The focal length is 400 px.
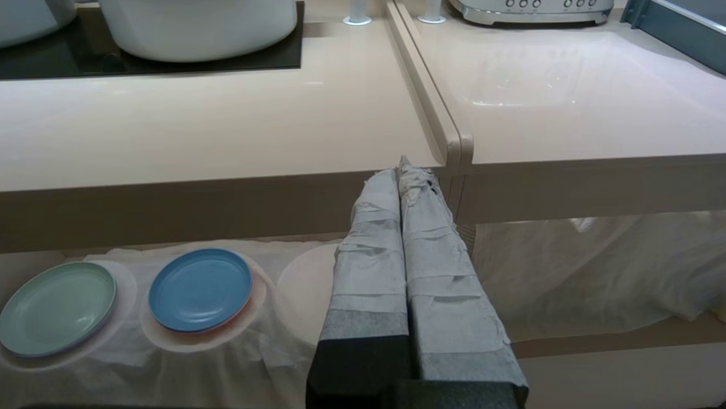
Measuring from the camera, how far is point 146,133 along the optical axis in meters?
0.49

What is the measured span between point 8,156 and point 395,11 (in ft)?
2.11

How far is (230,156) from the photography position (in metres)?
0.46

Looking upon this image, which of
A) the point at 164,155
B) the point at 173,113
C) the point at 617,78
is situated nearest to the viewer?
the point at 164,155

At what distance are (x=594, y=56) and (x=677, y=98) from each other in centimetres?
16.5

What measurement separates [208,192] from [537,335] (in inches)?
28.31

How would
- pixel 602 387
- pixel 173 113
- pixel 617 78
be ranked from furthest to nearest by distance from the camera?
pixel 602 387 → pixel 617 78 → pixel 173 113

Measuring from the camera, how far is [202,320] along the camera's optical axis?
2.512ft

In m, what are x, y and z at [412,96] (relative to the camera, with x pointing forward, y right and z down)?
(0.561, 0.069, -0.151)

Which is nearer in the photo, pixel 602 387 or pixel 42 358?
pixel 42 358

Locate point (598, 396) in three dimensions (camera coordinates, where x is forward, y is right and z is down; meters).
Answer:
(0.956, 0.569, 0.464)

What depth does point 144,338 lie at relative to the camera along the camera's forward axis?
74.8cm

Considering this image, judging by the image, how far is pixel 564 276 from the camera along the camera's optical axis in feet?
2.56

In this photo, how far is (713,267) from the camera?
2.634ft

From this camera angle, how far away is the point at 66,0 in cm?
73.3

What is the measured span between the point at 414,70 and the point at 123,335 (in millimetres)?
711

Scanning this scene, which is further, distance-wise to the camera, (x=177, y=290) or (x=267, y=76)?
(x=177, y=290)

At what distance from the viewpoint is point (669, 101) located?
55.6 cm

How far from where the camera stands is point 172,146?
472mm

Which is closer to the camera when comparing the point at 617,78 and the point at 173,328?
the point at 617,78

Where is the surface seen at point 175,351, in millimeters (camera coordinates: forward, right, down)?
(728, -344, 269)

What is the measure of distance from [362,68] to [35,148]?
44.6cm

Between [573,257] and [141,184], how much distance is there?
0.72m
